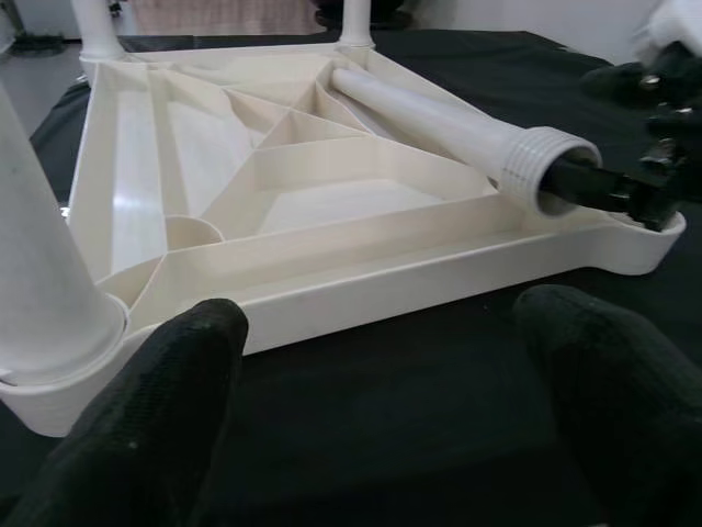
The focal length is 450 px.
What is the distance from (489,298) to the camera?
0.271 metres

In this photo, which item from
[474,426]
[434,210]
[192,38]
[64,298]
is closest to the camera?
[64,298]

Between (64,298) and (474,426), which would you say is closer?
(64,298)

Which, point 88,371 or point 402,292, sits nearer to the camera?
point 88,371

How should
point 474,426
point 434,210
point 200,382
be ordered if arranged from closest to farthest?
point 200,382 → point 474,426 → point 434,210

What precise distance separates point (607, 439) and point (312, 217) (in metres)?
0.279

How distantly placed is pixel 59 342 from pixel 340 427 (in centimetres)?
11.6

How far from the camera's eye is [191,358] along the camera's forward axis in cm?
7.4

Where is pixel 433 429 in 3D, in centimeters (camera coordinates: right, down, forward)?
(3.6, 7.6, 20.4)

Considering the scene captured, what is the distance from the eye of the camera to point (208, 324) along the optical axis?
0.083 m

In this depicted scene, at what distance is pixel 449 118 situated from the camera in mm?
349

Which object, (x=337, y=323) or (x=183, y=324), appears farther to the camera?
(x=337, y=323)

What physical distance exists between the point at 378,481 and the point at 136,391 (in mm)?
147

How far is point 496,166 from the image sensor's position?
0.289m

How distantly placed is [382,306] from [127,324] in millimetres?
125

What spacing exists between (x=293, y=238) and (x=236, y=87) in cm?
30.5

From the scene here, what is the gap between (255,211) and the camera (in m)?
0.330

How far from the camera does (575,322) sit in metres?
0.081

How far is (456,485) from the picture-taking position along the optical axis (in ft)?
0.614

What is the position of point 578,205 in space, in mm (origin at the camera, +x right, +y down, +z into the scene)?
(137, -35, 275)

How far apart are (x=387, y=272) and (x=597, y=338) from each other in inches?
6.32

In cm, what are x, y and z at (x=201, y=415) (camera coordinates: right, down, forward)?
(-2.6, 2.5, 7.4)

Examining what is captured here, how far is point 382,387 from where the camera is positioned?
0.219 metres
